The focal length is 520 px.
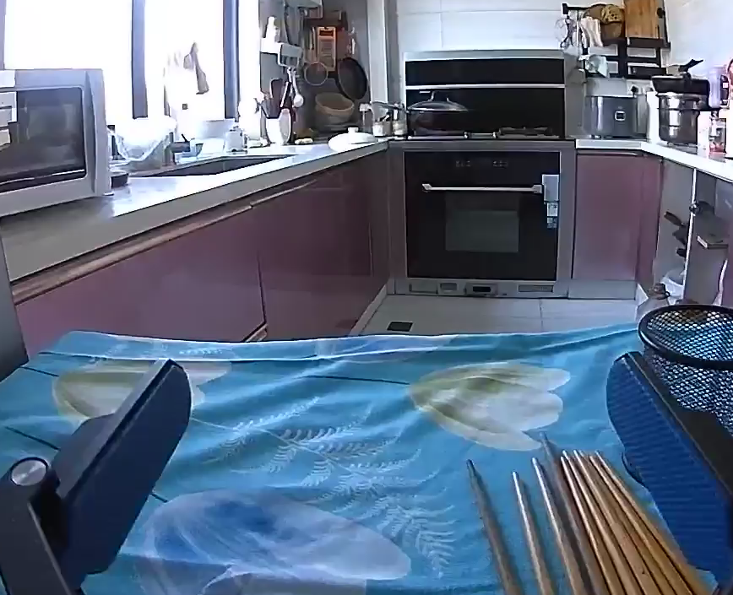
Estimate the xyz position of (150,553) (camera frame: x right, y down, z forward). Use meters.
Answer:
(-0.120, 0.147, 0.249)

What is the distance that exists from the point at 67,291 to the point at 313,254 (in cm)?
101.6

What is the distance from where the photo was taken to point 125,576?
0.752 ft

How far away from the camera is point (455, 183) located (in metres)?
2.412

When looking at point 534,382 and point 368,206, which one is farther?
point 368,206

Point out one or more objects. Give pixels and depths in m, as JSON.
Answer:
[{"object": "chopsticks", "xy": [595, 565], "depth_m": 0.225}]

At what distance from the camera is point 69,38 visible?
1.273 meters

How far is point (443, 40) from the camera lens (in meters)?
2.682

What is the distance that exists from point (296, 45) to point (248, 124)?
0.562m

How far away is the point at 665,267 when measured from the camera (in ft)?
6.405

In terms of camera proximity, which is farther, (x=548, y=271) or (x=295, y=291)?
(x=548, y=271)

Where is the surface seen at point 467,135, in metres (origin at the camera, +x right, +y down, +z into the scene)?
(0.498, -0.795, 2.447)

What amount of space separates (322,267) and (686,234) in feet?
4.428

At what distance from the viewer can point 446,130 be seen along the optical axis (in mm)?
2547

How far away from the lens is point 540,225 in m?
2.371

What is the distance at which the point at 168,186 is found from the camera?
1083mm

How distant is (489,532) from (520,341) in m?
0.241

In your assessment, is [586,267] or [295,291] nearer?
[295,291]
